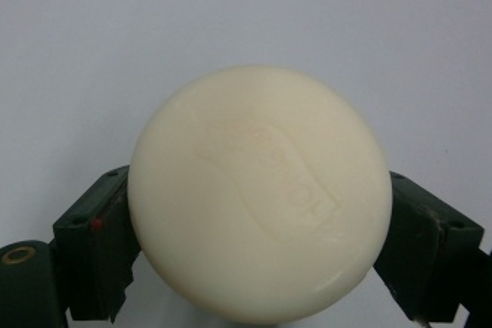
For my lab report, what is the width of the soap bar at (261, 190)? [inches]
2.3 inches

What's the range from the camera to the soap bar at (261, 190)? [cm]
6.9 centimetres

